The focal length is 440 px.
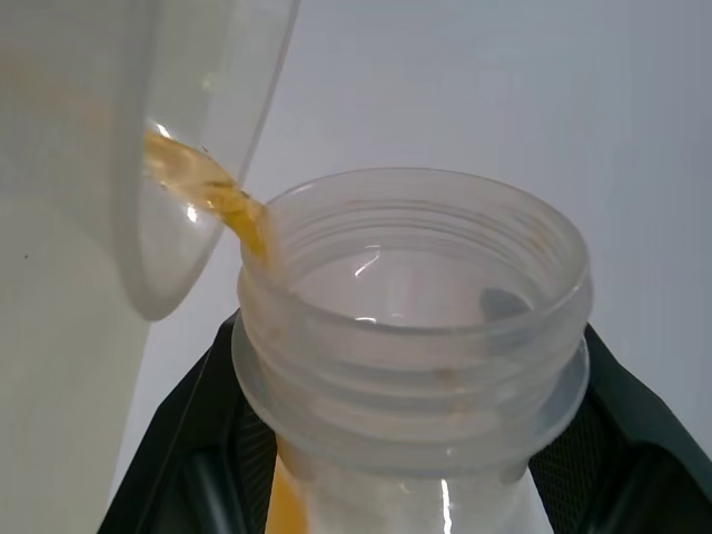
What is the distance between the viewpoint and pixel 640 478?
2.40 inches

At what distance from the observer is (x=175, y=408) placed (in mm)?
65

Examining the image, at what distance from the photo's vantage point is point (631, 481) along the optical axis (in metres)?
0.061

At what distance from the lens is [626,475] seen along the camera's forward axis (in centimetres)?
6.1

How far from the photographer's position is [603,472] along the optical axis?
0.063 meters

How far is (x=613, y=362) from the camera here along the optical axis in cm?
7.0

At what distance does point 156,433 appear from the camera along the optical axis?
63 millimetres

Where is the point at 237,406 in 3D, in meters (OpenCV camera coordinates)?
(-0.016, 0.021, 0.064)

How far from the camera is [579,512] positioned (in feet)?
0.222

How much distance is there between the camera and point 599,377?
0.067m
